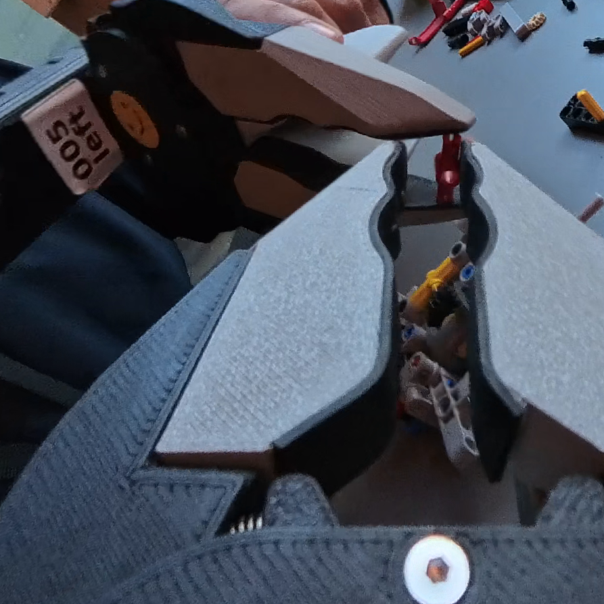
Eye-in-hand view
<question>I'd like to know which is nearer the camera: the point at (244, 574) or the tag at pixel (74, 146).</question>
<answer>The point at (244, 574)</answer>
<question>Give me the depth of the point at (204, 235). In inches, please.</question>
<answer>Roughly 17.6in</answer>
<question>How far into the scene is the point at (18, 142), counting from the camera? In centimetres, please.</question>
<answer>Roughly 20.7cm</answer>
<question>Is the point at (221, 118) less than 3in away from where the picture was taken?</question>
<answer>No</answer>
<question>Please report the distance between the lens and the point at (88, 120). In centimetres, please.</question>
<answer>Roughly 22.9cm</answer>
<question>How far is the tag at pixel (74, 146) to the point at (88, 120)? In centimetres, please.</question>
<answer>Roughly 1.2cm</answer>
